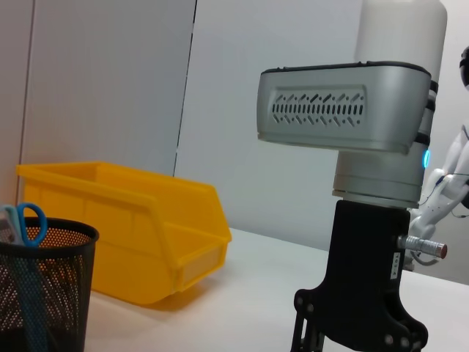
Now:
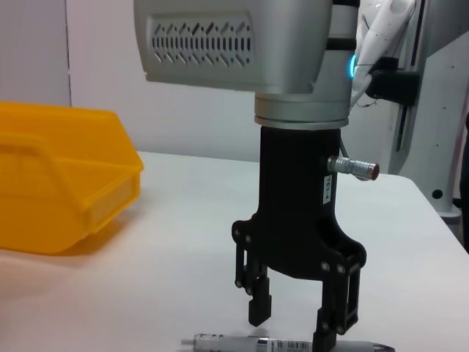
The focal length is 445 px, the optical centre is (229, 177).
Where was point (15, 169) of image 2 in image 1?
[127, 224]
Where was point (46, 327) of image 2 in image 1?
out of view
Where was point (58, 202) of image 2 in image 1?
[157, 257]
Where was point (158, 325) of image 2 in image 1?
out of view
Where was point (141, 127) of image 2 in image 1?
[231, 204]
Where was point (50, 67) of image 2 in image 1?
[163, 143]
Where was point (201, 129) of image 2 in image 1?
[287, 214]
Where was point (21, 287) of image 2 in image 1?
[112, 329]
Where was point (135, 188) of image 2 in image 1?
[221, 258]
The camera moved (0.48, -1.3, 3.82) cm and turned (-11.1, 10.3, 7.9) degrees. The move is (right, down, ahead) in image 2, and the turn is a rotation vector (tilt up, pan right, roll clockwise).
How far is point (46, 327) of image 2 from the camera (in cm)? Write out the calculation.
Same point in image 1: out of view, so can't triangulate
Depth: about 32.9 cm
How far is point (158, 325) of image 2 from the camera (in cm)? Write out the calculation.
Same point in image 1: out of view, so can't triangulate
Depth: about 33.8 cm
